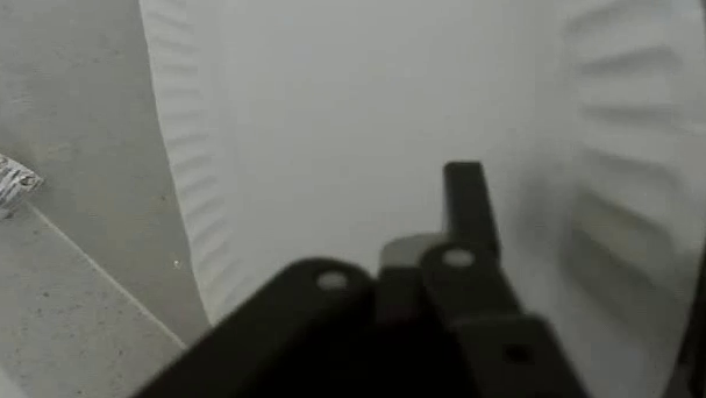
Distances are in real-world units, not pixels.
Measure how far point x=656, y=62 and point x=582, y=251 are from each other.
I'd say 4.4 centimetres.
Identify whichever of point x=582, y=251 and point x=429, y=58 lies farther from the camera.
Point x=429, y=58.
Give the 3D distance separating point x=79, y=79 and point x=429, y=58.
Best guess: 32.7 centimetres.
